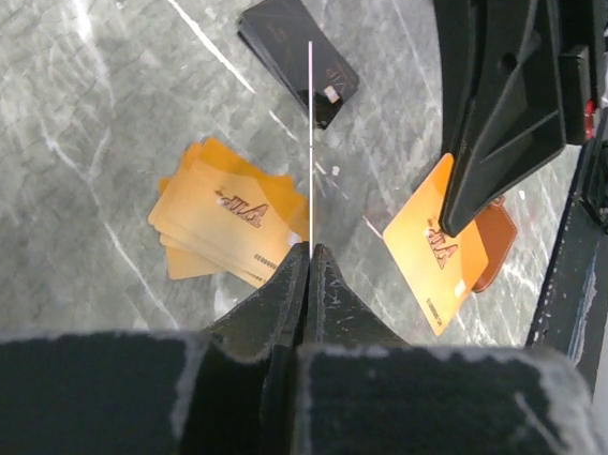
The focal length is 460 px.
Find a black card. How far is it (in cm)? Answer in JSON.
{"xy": [279, 29], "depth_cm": 30.8}
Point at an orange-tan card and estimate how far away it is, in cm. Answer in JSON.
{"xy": [443, 261], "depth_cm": 22.5}
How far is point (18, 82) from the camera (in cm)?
21.2
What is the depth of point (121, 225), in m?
0.228
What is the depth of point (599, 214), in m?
0.562
